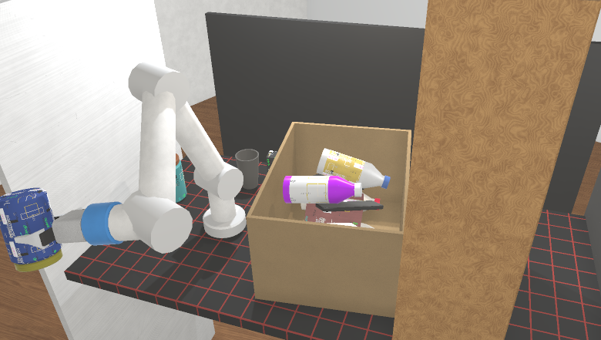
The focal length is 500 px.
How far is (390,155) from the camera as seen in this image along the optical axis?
1.257 m

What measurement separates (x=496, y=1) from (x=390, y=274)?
0.548m

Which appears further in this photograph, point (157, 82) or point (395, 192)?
point (395, 192)

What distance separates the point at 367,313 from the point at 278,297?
18.7 cm

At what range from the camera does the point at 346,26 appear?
56.57 inches

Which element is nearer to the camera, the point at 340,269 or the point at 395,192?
the point at 340,269

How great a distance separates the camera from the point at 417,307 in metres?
0.866

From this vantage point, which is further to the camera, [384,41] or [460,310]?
[384,41]

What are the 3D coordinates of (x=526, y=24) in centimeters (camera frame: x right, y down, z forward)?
(26.3, -16.9, 57.4)

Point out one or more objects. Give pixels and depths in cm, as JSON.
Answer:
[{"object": "bottle", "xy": [319, 190], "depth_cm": 106.8}, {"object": "phone", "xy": [350, 206], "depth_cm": 107.3}, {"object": "jar", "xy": [25, 221], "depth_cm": 85.0}, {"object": "cup", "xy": [248, 166], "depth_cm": 136.0}]

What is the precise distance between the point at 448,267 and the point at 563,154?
0.828 meters

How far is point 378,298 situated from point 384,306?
0.91 inches

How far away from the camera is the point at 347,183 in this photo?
3.521 ft

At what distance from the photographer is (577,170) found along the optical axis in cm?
142.3

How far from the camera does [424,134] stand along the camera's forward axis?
0.690 m

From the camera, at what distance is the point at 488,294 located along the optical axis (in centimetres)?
80.0

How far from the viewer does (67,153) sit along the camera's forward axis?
46.06 inches

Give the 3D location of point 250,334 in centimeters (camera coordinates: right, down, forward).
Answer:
(-21.1, 70.0, 211.2)
